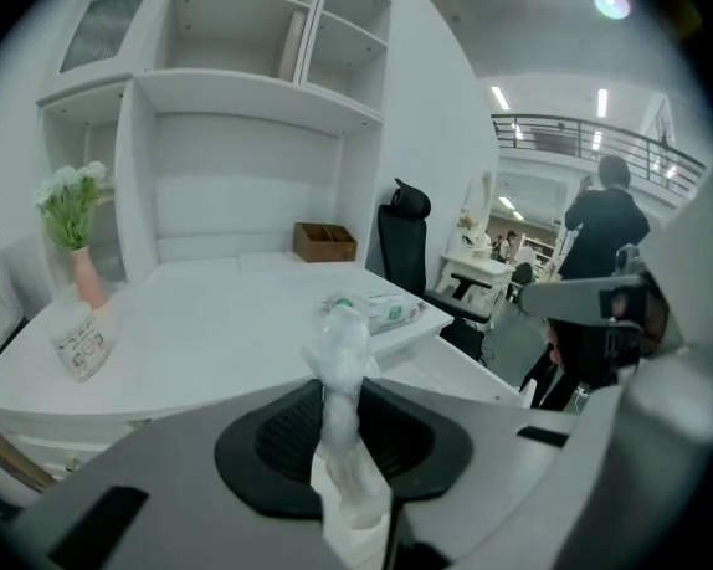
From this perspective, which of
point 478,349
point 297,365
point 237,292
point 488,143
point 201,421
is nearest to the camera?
point 201,421

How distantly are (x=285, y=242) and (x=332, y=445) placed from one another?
0.712 metres

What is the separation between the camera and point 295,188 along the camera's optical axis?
63.9 cm

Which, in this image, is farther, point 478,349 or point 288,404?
point 478,349

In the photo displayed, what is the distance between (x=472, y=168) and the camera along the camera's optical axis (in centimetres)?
131.9

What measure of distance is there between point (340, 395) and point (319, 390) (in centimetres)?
1.2

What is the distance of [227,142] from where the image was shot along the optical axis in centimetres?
43.7

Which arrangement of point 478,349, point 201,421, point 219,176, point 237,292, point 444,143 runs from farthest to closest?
1. point 444,143
2. point 478,349
3. point 219,176
4. point 237,292
5. point 201,421

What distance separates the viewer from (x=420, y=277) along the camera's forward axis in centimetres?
107.6

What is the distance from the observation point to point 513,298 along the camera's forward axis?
3.216 meters

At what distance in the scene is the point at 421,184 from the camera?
101.3 centimetres

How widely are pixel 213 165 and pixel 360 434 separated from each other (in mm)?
742

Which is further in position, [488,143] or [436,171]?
[488,143]

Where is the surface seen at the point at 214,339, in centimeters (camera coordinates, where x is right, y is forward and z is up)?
(-20.4, 21.9, -7.8)

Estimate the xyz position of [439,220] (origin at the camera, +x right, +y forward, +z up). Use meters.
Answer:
(0.586, 1.250, 0.457)

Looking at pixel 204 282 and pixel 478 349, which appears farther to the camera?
pixel 478 349

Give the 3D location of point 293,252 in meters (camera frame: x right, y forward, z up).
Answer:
(-0.240, 0.692, 0.127)

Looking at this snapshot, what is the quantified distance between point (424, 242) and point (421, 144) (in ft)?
1.859

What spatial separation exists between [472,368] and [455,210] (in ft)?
4.458

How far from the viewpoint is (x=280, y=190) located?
0.610 metres

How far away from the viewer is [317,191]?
0.696 meters

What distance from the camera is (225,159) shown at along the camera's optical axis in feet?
1.499

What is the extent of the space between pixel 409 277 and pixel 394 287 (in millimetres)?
460
